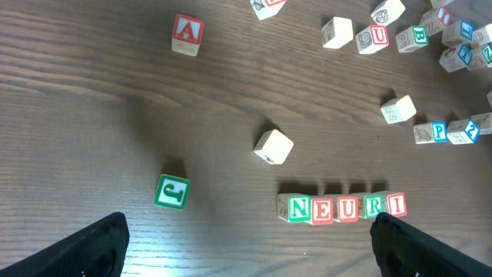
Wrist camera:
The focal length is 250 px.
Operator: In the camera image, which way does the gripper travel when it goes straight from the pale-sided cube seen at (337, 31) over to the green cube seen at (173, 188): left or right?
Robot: left
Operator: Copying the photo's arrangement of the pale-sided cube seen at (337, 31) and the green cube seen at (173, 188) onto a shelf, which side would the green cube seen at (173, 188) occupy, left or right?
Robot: left
